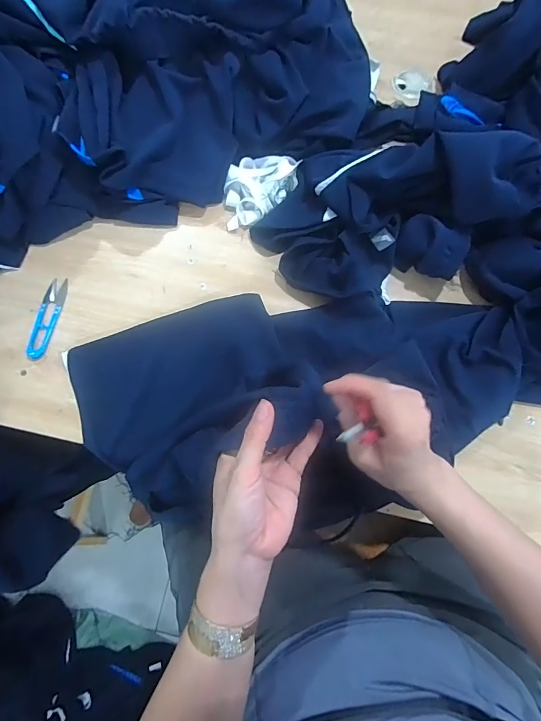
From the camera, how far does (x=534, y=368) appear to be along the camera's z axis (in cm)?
49.2

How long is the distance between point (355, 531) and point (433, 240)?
411 millimetres

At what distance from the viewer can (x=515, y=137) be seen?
0.452 metres

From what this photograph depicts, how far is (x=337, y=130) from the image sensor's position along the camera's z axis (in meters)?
0.548

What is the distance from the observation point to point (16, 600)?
1.068 metres

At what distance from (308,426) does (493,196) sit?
1.236 feet

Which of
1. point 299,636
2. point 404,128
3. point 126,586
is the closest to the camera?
point 299,636

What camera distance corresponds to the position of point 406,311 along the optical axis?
525 millimetres

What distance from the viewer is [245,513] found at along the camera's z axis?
0.279 metres

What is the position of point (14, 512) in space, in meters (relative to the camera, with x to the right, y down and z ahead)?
(-0.344, 0.205, 0.517)

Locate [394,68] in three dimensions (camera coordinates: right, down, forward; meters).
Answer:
(0.216, -0.507, 0.668)

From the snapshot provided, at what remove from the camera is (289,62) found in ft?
1.754

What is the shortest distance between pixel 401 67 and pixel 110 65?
1.578ft

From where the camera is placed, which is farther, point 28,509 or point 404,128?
point 404,128

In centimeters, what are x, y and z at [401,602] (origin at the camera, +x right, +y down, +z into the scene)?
(14.1, 26.0, 41.3)

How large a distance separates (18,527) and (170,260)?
42.2 cm

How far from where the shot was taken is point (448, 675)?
33.6 centimetres

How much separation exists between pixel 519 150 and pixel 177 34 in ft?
1.510

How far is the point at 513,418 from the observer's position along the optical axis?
495mm

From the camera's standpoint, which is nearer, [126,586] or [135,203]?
[135,203]

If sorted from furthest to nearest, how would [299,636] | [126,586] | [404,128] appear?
1. [126,586]
2. [404,128]
3. [299,636]

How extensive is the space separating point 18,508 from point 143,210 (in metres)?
0.454

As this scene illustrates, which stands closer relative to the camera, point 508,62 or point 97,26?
point 97,26
